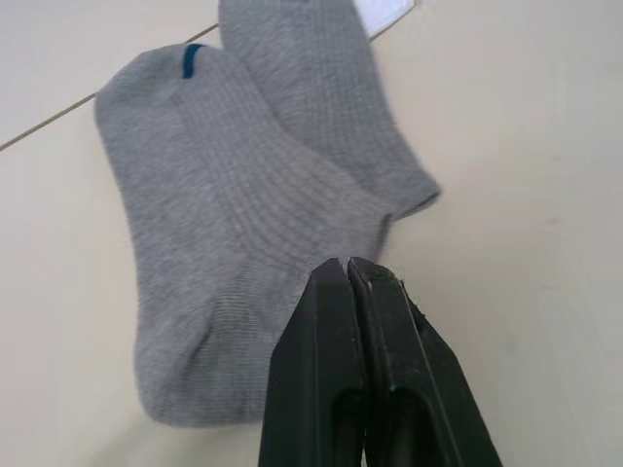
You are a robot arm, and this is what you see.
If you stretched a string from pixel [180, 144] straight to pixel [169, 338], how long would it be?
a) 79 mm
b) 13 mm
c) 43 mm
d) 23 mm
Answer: a
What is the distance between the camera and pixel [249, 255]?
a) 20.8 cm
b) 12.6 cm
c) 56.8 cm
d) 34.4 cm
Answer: b
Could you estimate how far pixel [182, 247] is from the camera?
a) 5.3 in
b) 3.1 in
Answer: a
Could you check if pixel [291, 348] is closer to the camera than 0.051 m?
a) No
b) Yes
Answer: a
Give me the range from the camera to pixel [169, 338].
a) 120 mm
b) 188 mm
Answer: a
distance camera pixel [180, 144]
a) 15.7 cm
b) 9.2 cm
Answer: a
